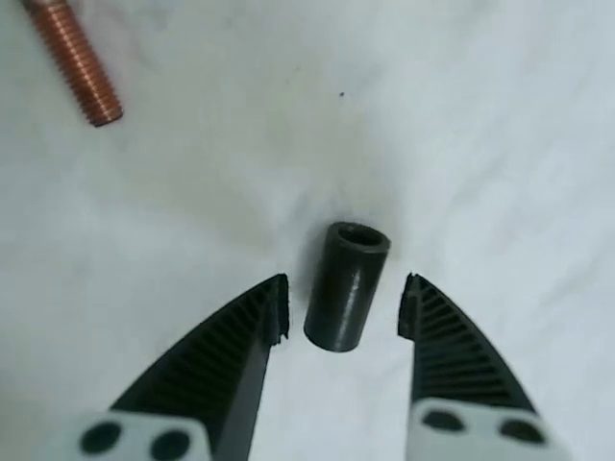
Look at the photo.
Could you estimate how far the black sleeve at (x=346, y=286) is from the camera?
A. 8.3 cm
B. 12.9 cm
B

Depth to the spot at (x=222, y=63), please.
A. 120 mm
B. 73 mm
A

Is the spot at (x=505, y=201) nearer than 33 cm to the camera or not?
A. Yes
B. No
A

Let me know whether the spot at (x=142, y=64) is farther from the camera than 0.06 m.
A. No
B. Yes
B

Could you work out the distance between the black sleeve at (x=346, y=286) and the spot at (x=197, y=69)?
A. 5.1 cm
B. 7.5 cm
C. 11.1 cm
B

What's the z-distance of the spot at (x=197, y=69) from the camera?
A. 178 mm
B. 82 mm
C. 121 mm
C

